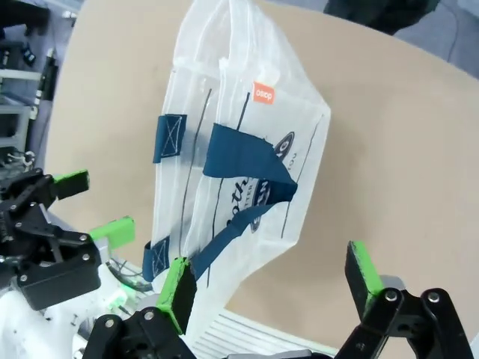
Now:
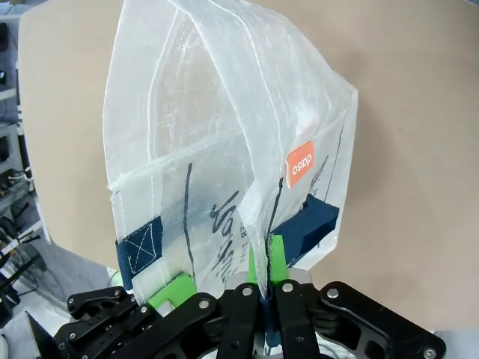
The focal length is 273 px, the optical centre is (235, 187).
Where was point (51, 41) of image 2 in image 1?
[108, 29]
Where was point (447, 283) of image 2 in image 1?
hidden
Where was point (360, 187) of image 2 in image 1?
[328, 193]
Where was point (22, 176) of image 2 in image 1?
[21, 157]
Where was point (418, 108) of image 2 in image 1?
[384, 136]
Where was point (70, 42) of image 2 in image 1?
[125, 34]
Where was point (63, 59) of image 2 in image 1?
[115, 46]
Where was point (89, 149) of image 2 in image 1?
[112, 124]
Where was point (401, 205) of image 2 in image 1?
[361, 215]
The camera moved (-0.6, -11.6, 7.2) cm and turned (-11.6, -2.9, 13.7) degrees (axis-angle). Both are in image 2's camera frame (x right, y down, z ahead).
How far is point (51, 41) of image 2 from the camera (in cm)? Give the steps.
Same point in image 1: (108, 29)
Lens distortion: too large to triangulate
Estimated depth: about 42.9 cm
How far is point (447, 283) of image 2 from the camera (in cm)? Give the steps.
Same point in image 1: hidden, so can't triangulate
Estimated depth: about 34.5 cm
